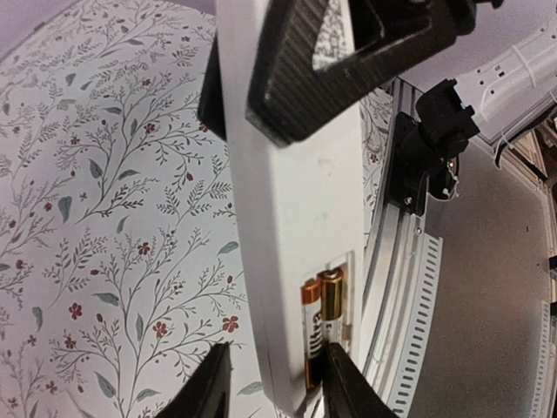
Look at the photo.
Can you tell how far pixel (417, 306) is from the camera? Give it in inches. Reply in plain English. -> The z-distance from the camera to pixel (417, 306) is 13.8 in.
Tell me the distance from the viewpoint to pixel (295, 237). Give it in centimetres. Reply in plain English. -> Looking through the camera, pixel (295, 237) is about 7.2 cm away.
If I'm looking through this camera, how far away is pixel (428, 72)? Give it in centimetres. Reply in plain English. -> Pixel (428, 72) lies at roughly 52.6 cm from the camera.
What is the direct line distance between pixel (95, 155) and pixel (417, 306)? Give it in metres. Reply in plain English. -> The vector from pixel (95, 155) to pixel (417, 306) has a length of 0.462 m.
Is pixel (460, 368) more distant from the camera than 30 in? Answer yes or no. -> no
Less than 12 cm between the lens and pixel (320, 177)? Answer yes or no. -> yes
